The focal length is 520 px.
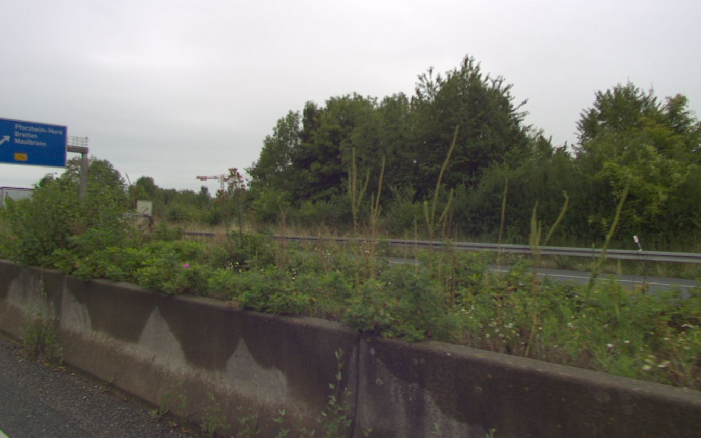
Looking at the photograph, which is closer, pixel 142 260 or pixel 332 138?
pixel 142 260

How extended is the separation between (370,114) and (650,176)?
2301cm

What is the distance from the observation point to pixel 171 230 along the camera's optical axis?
7587 mm

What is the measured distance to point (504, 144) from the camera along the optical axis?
30880 mm

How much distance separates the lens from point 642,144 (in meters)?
21.3

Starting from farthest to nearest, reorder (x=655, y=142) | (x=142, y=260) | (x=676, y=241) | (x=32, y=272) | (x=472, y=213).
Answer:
1. (x=472, y=213)
2. (x=655, y=142)
3. (x=676, y=241)
4. (x=32, y=272)
5. (x=142, y=260)

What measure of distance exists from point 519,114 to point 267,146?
22528 mm

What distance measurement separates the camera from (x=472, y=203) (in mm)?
25115

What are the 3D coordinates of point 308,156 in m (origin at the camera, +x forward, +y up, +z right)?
(43.96, 5.17, -3.59)

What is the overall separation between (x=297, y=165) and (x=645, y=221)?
38665mm

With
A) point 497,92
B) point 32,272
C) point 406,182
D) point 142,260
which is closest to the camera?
point 142,260

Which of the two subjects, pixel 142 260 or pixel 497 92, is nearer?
pixel 142 260

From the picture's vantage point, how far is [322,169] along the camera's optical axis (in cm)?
4077

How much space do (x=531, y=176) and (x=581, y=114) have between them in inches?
364

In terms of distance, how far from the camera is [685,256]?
17366 mm

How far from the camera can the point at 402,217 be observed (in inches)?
1110

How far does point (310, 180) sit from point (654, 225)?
2539cm

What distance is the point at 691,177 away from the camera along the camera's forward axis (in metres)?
20.2

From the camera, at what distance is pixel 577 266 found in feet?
63.3

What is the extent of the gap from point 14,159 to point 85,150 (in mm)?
6973

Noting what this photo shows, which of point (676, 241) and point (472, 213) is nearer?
point (676, 241)

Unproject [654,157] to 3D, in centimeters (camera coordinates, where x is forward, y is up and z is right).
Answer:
(2088, 240, 1218)

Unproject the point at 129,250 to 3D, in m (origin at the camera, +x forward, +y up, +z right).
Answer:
(5.17, -0.30, -2.20)
